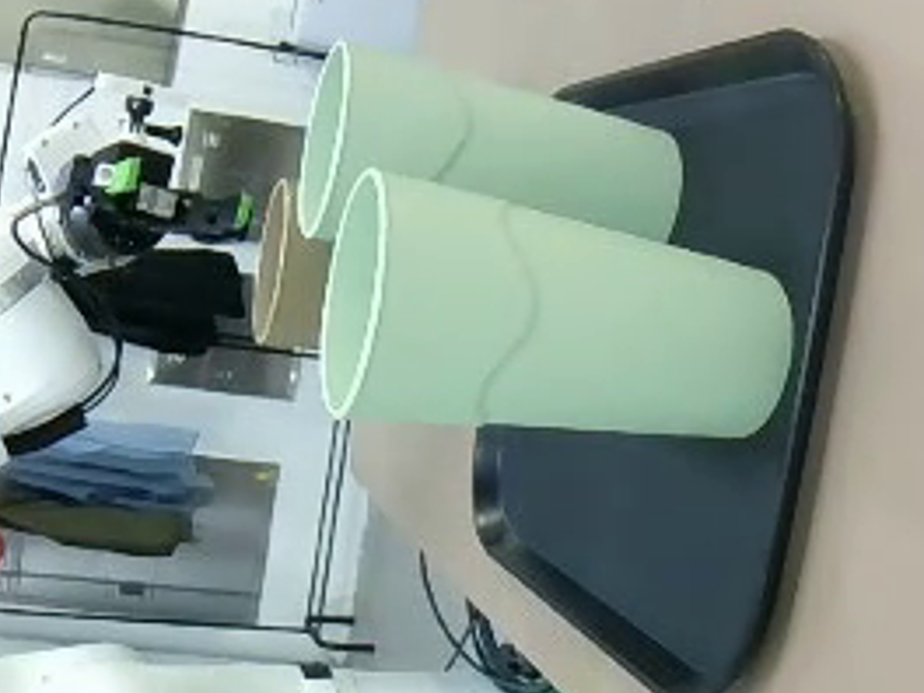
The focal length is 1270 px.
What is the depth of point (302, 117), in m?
4.12
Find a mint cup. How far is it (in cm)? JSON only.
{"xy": [404, 117], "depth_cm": 49.2}
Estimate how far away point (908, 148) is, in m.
0.40
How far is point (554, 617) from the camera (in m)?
0.63
